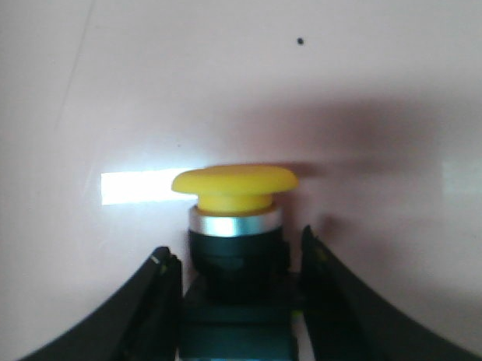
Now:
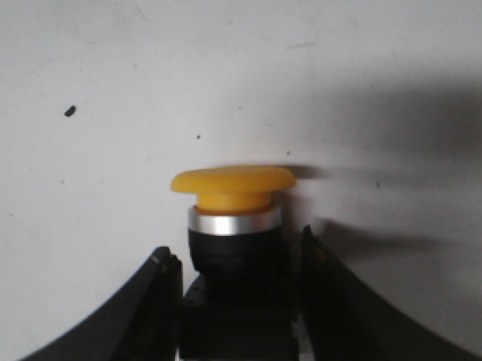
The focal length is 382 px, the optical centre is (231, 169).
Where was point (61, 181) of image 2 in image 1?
out of view
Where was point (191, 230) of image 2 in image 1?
moved
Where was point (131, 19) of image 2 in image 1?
out of view
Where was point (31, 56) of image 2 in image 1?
out of view
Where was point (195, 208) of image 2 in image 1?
moved
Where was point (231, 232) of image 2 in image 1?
moved
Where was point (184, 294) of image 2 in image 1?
on the gripper
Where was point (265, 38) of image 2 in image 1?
out of view
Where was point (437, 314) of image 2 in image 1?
out of view
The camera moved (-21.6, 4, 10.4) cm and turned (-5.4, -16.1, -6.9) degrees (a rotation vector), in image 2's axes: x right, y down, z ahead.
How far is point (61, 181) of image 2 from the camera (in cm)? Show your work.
Same point in image 1: out of view, so can't triangulate
Estimated depth ≈ 16.9 cm
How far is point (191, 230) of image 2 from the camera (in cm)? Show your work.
Same point in image 1: it moved, so can't triangulate
Estimated depth ≈ 11.0 cm
